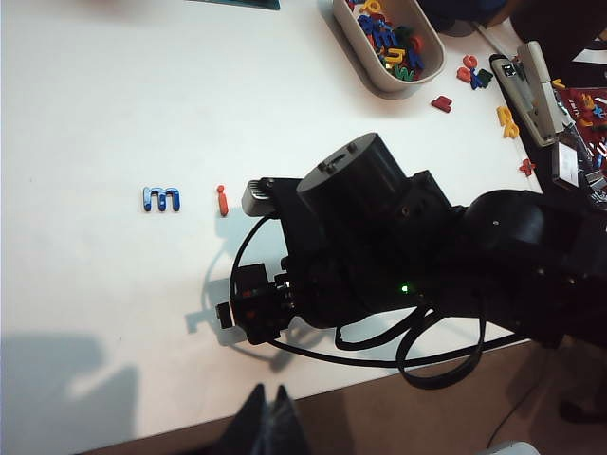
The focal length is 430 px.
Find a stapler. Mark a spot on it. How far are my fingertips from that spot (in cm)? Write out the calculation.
Where the fingertips would meet: pixel (269, 401), depth ~ 9.5 cm
Stapler: pixel (524, 76), depth ~ 69.4 cm
Ahead = object depth - fingertip depth = 69.4 - 9.5 = 59.9 cm
Right of the fingertips ~ 34.9 cm
Down from the fingertips ~ -28.2 cm
Distance = sqrt(ahead**2 + right**2 + down**2) = sqrt(59.9**2 + 34.9**2 + (-28.2)**2) = 74.8 cm
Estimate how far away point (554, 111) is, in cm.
65.8
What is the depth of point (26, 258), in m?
0.374
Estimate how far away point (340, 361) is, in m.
0.400
